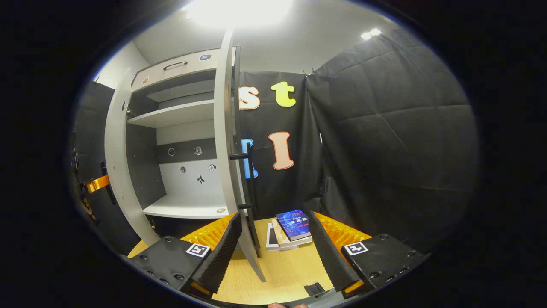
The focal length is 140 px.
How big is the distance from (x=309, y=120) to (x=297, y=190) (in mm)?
654

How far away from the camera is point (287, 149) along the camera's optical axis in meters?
1.045

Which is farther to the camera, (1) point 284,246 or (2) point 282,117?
(2) point 282,117

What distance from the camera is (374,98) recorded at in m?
0.504

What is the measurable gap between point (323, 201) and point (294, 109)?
0.874 metres

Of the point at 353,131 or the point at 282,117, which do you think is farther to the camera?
the point at 282,117

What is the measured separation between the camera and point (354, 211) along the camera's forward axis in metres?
0.734

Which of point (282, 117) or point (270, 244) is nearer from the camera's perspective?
point (270, 244)

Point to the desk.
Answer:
(282, 273)

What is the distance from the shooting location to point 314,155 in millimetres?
1046

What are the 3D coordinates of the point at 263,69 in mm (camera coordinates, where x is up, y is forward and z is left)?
(907, 1022, 101)

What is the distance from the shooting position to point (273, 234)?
0.661 meters

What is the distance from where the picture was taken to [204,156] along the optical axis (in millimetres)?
676

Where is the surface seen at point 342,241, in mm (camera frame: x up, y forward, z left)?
(-73, 77, -52)

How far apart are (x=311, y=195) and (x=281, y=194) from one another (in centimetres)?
25.2

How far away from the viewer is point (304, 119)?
3.541ft

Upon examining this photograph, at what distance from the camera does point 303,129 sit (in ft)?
3.537

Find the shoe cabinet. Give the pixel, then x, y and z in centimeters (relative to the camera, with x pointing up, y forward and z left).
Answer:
(179, 128), at (18.2, 62.1, 52.9)

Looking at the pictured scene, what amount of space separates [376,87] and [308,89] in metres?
0.710
